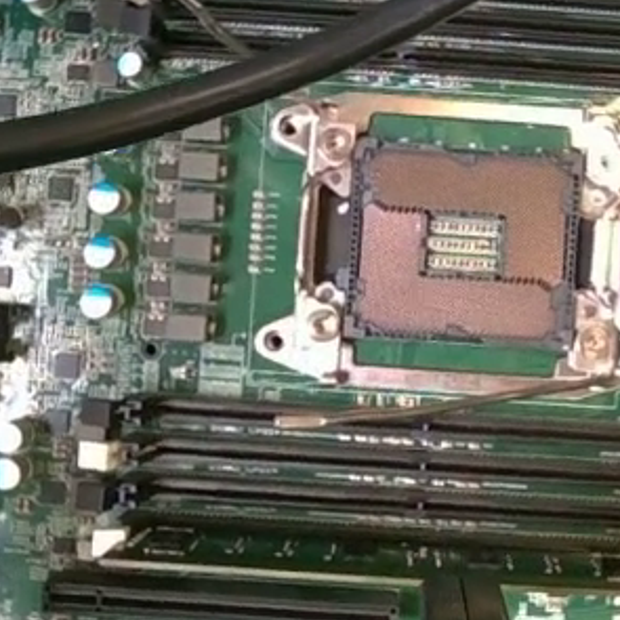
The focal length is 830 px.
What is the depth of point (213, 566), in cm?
18.5
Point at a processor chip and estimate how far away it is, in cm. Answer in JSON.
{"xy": [463, 232], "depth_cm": 21.7}
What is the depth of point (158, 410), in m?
0.211
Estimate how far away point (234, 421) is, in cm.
21.4
